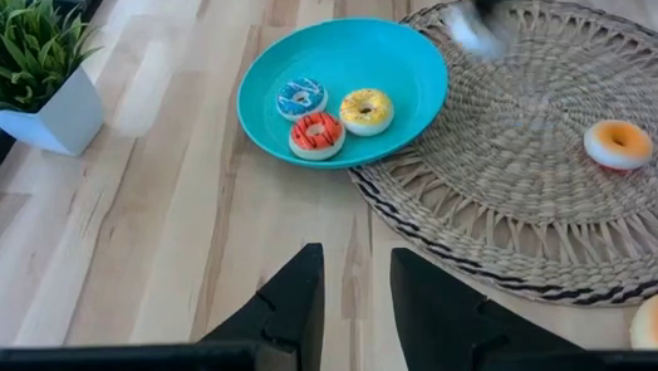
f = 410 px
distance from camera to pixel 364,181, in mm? Approximately 351mm.
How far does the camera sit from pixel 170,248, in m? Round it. It's 0.33m away.
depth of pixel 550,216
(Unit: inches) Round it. I'd estimate 13in.
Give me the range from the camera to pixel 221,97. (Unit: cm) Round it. The camera is 43cm from pixel 221,97.
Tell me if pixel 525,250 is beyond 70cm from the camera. No.
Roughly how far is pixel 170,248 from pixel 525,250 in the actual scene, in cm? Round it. Estimated: 28cm.
